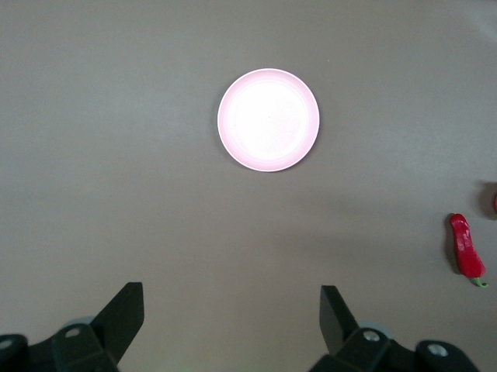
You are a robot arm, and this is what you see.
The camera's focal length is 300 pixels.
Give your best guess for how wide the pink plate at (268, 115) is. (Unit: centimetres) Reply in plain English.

Maybe 19.8 centimeters.

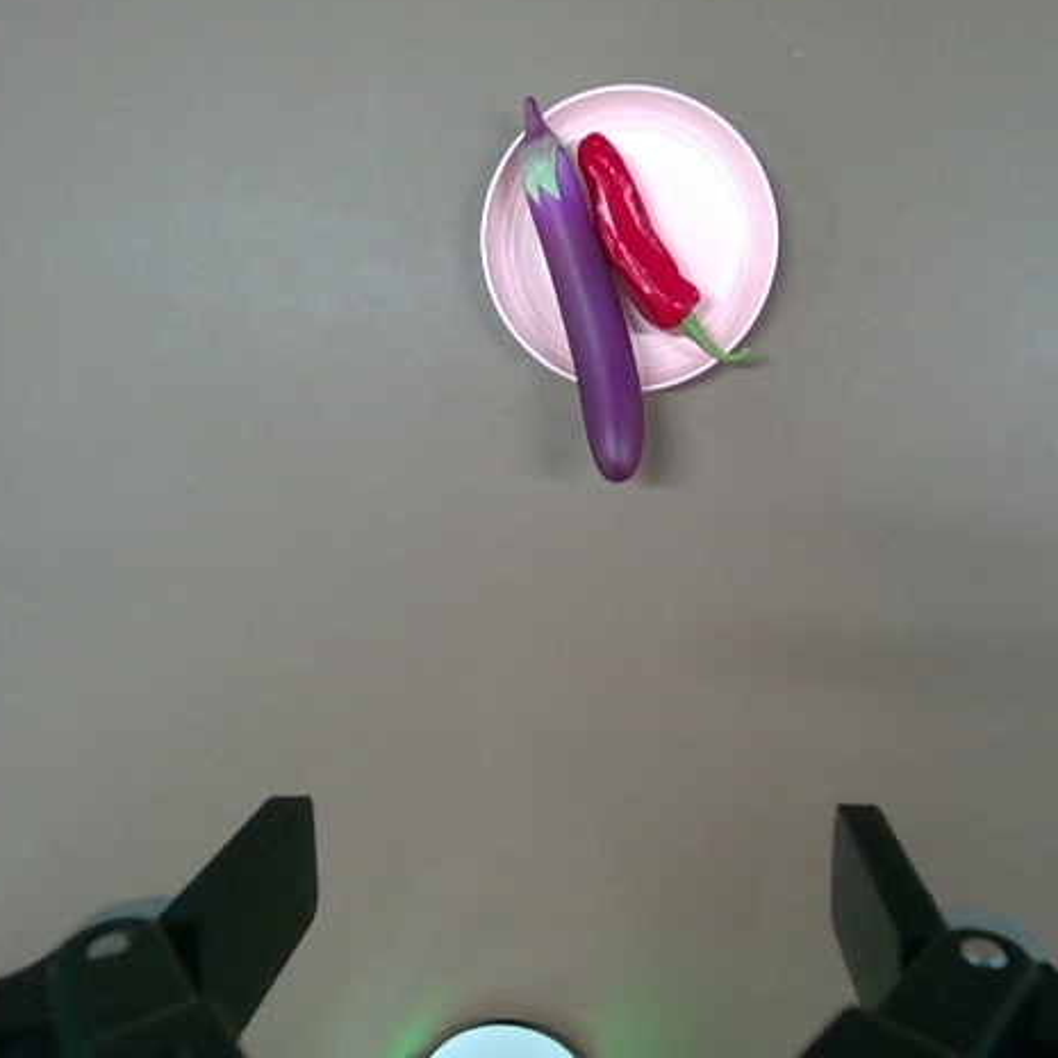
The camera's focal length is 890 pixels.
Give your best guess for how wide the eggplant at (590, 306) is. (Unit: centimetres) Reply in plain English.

Maybe 3.8 centimeters.

